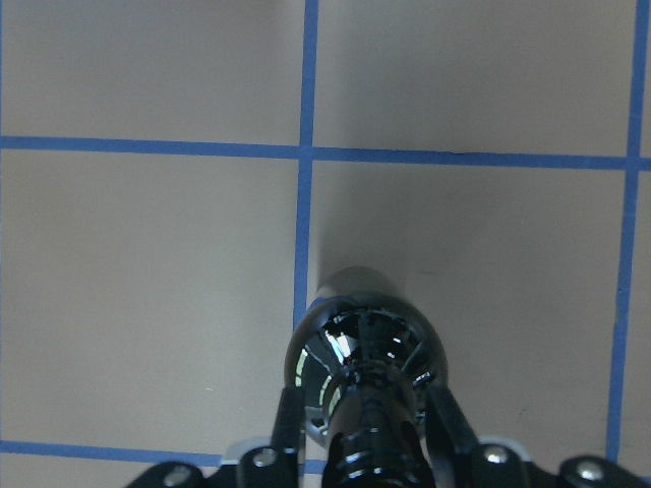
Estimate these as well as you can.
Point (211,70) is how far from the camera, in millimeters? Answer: About 350 millimeters.
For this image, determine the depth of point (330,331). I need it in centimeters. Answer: About 19.3 centimeters.
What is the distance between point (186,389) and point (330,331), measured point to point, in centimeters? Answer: About 21.7 centimeters.
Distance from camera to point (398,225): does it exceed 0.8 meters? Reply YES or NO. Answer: NO.
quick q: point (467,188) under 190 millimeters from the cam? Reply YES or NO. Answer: NO.
